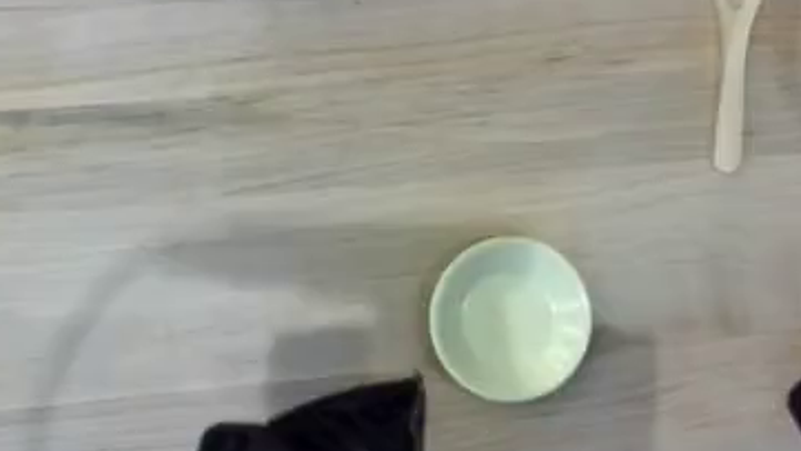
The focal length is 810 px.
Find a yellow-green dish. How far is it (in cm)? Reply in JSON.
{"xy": [511, 318], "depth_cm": 39.8}
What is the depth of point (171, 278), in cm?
38.3
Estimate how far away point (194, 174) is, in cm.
38.3
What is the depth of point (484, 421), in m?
0.40
